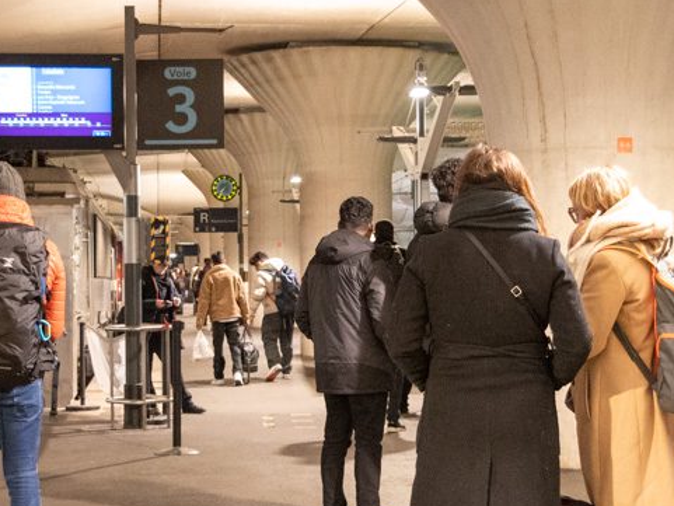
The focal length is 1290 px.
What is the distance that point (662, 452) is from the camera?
4.62m

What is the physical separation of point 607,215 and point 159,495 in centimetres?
458

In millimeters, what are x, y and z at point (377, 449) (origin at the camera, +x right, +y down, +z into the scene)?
(217, 1050, 6972)

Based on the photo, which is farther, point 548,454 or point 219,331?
point 219,331

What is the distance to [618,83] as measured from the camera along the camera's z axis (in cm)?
905

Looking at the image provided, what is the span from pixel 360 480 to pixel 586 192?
2.73 m

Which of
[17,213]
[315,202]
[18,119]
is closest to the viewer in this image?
[17,213]

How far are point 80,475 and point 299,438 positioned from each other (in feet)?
8.30

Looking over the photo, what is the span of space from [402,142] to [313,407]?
568 centimetres

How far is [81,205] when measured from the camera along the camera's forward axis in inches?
640

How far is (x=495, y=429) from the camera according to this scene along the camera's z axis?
4321 mm

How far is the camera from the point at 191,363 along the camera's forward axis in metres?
21.2

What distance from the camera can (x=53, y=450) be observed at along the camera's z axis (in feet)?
34.3

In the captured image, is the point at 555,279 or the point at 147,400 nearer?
the point at 555,279

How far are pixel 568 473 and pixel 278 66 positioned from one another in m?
11.4

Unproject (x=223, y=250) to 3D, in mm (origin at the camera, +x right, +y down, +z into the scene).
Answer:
(-3569, -90, 40591)

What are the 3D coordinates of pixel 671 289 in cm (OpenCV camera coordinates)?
(117, 13, 457)

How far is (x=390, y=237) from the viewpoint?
25.0 ft

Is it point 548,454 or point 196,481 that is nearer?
point 548,454

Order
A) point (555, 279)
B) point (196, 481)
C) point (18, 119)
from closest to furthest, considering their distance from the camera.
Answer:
point (555, 279) → point (196, 481) → point (18, 119)

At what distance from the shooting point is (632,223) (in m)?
4.62

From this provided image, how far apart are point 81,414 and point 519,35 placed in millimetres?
6452

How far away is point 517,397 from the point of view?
433 cm
